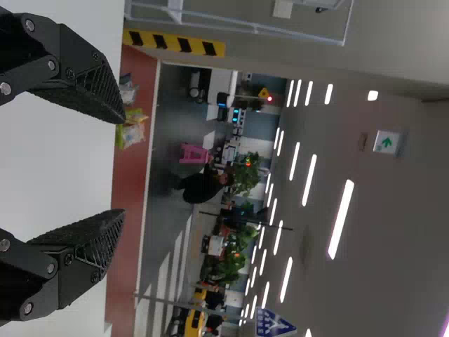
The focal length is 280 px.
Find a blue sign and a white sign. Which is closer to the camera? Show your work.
Blue sign: at (270, 324), depth ≈ 326.4 cm
White sign: at (387, 140), depth ≈ 289.2 cm
Depths: 289.2 < 326.4
Closer to the camera: white sign
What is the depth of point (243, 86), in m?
11.78
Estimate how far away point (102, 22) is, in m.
0.46
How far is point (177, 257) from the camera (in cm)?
594.9
